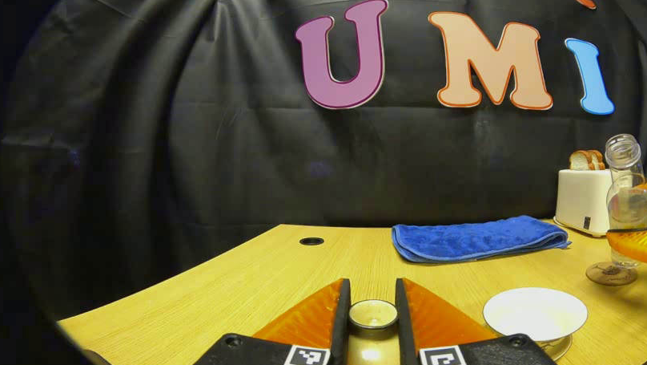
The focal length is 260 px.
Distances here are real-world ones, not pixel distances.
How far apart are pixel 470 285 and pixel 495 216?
0.358m

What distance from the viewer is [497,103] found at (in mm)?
474

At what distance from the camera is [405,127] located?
0.559 metres

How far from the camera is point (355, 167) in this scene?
0.612m

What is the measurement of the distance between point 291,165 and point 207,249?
323 mm

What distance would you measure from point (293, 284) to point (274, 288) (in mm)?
29

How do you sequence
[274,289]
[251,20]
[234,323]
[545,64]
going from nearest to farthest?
1. [234,323]
2. [274,289]
3. [545,64]
4. [251,20]

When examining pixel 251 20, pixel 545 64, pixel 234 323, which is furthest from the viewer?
pixel 251 20

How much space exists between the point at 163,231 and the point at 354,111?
0.555 metres

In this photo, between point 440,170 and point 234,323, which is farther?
point 440,170

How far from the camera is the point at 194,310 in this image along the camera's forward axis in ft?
0.747

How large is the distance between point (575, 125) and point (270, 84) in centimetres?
82.7

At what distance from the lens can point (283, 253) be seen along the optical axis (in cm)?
45.5

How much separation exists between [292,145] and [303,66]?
0.235 m

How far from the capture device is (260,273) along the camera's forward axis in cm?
35.6

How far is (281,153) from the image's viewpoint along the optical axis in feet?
2.131

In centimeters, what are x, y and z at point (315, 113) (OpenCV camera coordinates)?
(-2.5, -19.4, 62.1)

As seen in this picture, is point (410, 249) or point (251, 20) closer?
point (410, 249)

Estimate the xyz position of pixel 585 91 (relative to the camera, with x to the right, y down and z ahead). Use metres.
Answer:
(0.689, -0.277, 0.369)

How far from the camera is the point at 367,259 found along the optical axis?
0.419m

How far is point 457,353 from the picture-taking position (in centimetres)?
6.1

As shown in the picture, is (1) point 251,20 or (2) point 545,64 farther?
(1) point 251,20

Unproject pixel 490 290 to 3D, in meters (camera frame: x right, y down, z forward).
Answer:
(0.196, 0.158, 0.241)
